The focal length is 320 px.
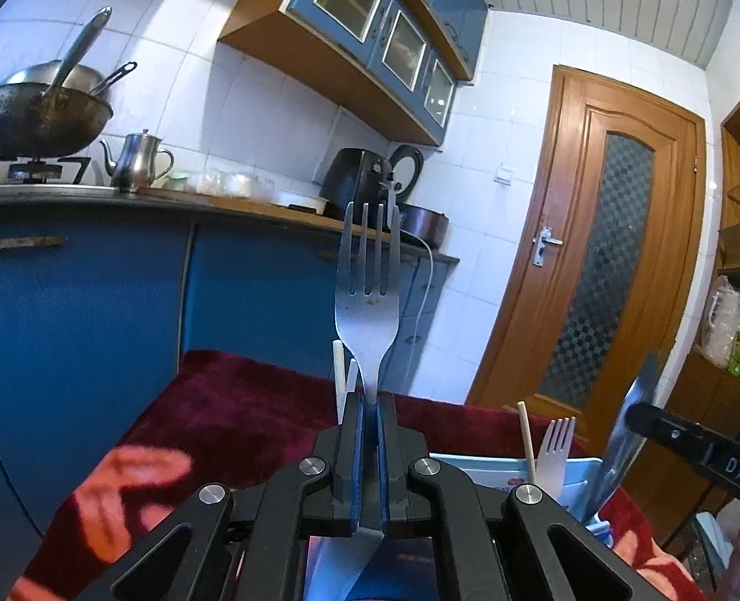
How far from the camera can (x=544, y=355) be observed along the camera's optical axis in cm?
127.2

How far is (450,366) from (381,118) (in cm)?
120.4

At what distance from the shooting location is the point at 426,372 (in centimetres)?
157.5

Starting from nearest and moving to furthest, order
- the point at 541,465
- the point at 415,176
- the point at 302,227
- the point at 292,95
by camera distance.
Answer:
the point at 541,465, the point at 302,227, the point at 292,95, the point at 415,176

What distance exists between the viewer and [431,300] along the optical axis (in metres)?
1.424

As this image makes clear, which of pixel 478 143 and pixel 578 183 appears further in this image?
pixel 478 143

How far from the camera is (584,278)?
1.173m

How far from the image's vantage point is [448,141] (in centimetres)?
145.2

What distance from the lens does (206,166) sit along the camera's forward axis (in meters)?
0.860

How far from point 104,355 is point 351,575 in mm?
449

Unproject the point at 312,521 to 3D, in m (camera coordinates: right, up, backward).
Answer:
(-0.014, -0.051, -0.062)

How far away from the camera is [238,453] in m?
0.245

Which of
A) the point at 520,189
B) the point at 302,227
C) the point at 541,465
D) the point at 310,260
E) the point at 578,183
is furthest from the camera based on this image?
the point at 520,189

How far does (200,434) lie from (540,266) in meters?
1.378

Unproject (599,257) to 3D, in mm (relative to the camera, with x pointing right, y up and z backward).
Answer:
(984, 198, -1132)

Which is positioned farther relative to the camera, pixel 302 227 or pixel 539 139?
pixel 539 139

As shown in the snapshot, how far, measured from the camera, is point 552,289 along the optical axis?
1.242 m

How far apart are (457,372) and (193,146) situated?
1.440m

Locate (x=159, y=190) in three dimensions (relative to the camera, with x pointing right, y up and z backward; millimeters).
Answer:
(-415, 224, -517)

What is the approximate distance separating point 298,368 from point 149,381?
39.2 centimetres

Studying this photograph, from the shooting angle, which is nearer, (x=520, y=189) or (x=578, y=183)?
(x=578, y=183)

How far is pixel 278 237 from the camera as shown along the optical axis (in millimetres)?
579

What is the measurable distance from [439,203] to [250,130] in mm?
937
